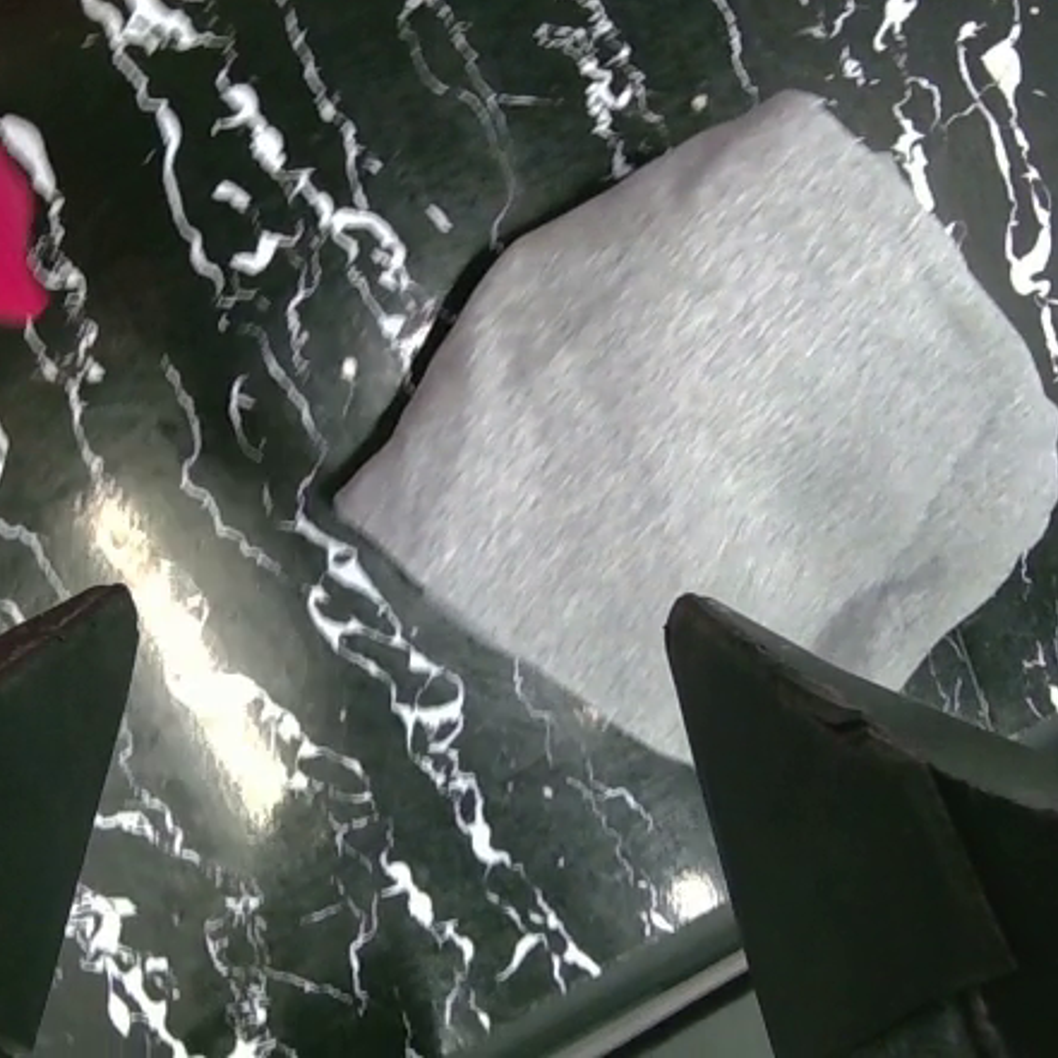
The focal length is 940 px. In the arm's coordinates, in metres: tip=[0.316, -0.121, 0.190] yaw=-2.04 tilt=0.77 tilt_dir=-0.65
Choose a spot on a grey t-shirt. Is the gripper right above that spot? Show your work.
Grey t-shirt: pixel (747, 459)
Where the gripper would land: (316, 489)
Error right in the picture ≈ 0.132 m
Error up in the picture ≈ 0.015 m
Picture right, in the arm's axes = (cos(yaw), sin(yaw)) = (cos(-2.04), sin(-2.04)) = (-0.452, -0.892)
Picture up, in the arm's axes = (-sin(yaw), cos(yaw)) = (0.892, -0.452)
Move = error right * picture right + error up * picture up = 0.132 * (-0.452, -0.892) + 0.015 * (0.892, -0.452) = (-0.046, -0.125) m
Target = tip + move = (0.316, -0.121) + (-0.046, -0.125) = (0.270, -0.246) m
Distance to move = sqrt((-0.046)^2 + (-0.125)^2) = 0.133 m
Lined up (within 0.02 m)? 0.133 >= 0.02, so no
